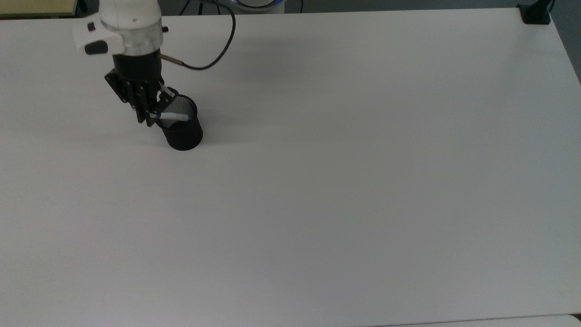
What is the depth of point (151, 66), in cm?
65.1
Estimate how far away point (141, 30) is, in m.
0.586
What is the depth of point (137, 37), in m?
0.592
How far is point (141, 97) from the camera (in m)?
0.707
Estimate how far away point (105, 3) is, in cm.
55.6
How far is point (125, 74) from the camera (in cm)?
64.8
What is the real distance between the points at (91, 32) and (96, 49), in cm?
2.4
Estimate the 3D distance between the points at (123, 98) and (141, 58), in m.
0.133
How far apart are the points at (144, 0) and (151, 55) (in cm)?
10.0
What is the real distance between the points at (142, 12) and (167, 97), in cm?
16.0
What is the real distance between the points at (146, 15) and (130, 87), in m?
0.159
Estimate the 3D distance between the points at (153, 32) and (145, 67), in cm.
6.4
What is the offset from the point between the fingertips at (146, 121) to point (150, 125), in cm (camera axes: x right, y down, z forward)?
1.0, 0.8, -0.6
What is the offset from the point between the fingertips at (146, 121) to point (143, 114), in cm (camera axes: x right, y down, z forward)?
-0.3, -1.3, -1.0
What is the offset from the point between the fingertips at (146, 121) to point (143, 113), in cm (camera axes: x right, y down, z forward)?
-0.3, -1.4, -1.1
